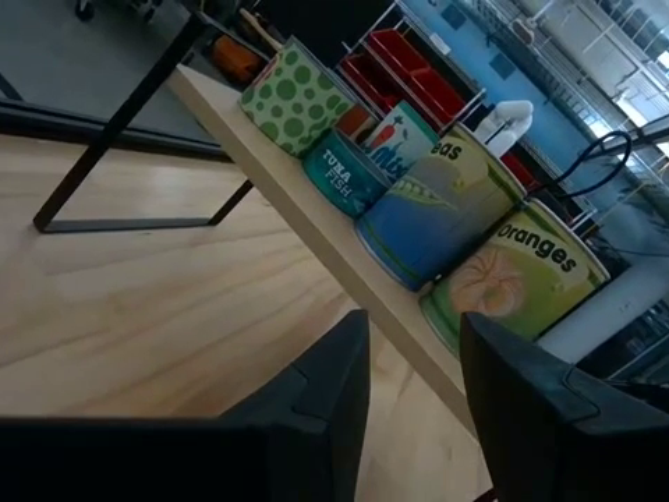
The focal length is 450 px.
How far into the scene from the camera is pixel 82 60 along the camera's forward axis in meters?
2.635

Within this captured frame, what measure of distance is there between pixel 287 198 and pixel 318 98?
9.1 cm

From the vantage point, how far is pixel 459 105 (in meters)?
3.357

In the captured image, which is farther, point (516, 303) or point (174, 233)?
point (174, 233)

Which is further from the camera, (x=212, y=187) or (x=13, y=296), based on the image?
(x=212, y=187)

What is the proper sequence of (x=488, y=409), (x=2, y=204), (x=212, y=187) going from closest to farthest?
(x=488, y=409) → (x=2, y=204) → (x=212, y=187)

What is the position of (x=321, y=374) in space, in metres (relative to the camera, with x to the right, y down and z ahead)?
(-0.002, 0.019, 0.071)

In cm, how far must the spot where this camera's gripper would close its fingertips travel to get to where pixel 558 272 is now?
17.3

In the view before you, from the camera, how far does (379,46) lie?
136.78 inches

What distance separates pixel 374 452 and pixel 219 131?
303 mm

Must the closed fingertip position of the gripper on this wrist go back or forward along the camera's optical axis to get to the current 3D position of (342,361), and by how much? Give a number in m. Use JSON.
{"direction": "back", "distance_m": 0.032}

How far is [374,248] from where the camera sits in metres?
0.294

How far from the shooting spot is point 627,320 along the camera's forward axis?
11.458 feet

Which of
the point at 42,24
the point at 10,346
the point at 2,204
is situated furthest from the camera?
the point at 42,24

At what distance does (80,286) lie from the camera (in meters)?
0.311

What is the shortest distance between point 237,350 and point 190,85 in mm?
207

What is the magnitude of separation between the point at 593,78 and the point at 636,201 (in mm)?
1047

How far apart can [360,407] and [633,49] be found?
12.450ft

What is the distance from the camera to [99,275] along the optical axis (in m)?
0.331

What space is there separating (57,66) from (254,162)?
264.7 cm

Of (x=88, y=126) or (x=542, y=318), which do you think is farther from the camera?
(x=88, y=126)

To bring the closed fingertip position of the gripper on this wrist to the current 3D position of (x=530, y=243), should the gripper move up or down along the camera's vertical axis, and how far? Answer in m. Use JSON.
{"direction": "up", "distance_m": 0.025}

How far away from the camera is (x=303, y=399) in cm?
6.3

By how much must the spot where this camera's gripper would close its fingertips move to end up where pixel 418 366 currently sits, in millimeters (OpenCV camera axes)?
(24, 42, 130)

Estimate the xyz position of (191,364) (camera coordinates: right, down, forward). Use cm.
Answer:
(-10.1, 8.1, 33.1)

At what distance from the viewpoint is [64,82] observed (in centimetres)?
231.1

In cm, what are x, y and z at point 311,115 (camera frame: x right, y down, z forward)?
(-1.5, -9.3, 31.4)
